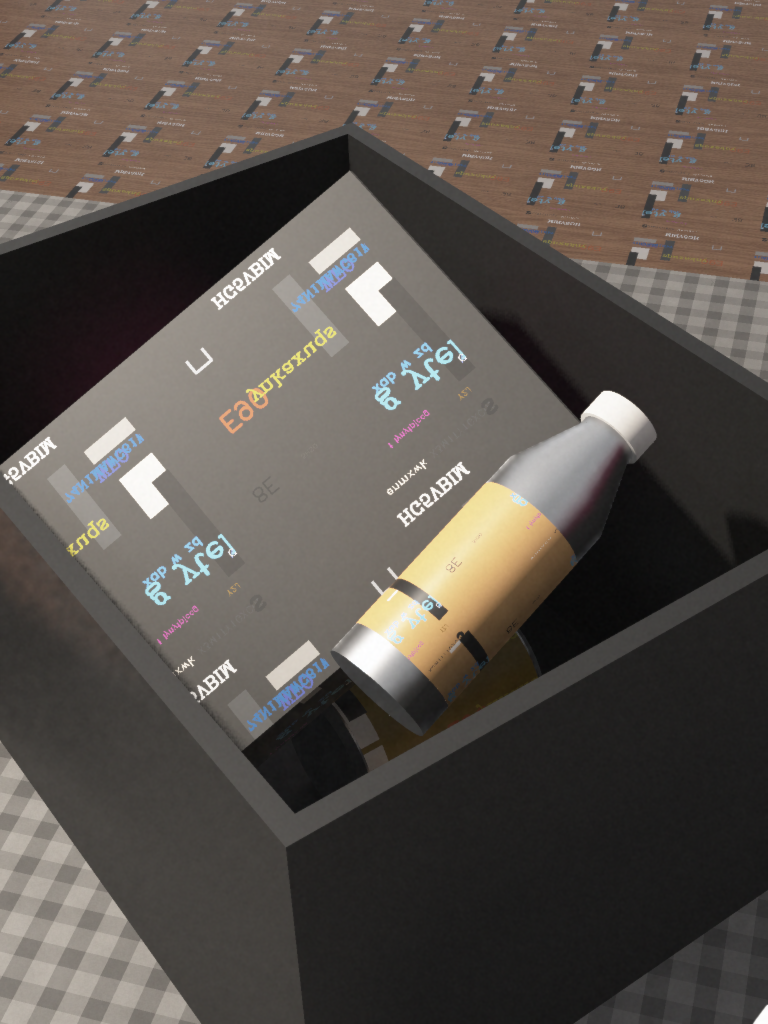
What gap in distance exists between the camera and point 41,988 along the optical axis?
2.362 ft

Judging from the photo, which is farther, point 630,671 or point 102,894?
point 102,894

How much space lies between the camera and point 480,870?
0.581 meters

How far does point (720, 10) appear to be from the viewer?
124.62 inches

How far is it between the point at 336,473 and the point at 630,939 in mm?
237

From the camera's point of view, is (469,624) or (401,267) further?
(401,267)

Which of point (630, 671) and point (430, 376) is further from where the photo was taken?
point (430, 376)

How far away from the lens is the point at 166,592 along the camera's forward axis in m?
0.702

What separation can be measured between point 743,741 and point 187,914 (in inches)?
9.29

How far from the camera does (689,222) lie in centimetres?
253.4

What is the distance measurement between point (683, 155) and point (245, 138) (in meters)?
0.755

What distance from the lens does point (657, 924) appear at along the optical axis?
0.697 m

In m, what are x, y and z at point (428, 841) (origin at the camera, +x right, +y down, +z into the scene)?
(0.015, 0.113, 0.550)

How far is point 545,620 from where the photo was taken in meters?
0.889

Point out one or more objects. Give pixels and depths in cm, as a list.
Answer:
- box (284, 458): 70.6 cm

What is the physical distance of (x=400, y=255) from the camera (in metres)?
0.717

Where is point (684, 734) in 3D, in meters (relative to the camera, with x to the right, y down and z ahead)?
(0.116, 0.086, 0.620)

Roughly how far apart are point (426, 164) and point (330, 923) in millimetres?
2288
